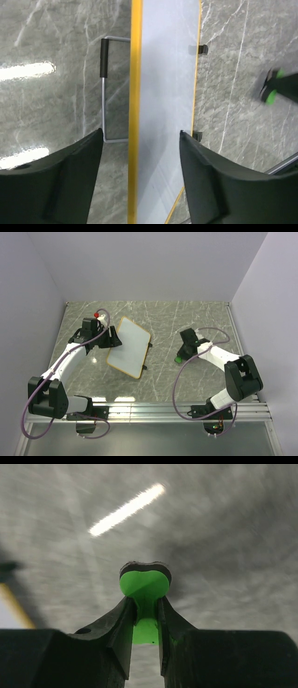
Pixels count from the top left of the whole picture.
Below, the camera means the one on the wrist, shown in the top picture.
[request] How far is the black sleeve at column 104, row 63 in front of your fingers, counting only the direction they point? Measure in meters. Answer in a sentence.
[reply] Projected onto the approach axis, the distance from the fingertips to the black sleeve at column 104, row 63 comes to 0.13 meters.
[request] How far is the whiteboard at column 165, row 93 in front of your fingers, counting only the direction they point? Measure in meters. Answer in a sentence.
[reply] Projected onto the approach axis, the distance from the fingertips to the whiteboard at column 165, row 93 comes to 0.05 meters.
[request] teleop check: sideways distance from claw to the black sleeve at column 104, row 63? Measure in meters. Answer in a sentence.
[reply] Seen from the wrist camera, the black sleeve at column 104, row 63 is offset from the fingertips by 0.06 meters to the left.
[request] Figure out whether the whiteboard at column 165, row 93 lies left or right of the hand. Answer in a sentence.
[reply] Horizontally, the whiteboard at column 165, row 93 is offset from the gripper to the right.
